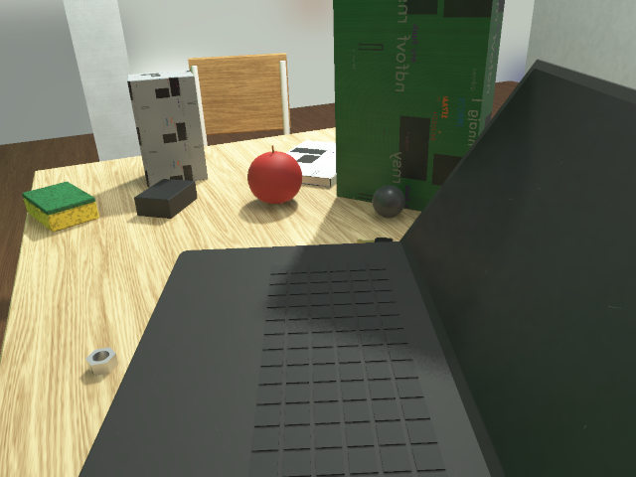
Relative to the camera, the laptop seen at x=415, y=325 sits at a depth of 413 mm.
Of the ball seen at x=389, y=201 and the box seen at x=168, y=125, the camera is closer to the ball.
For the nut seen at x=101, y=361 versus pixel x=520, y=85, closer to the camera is the nut seen at x=101, y=361.
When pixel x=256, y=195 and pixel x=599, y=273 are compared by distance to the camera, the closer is pixel x=599, y=273.
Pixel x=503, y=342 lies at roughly 329 mm from the camera.
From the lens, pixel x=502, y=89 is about 5687 mm away.
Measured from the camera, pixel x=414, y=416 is 325 mm away.
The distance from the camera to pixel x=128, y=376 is 370 mm.
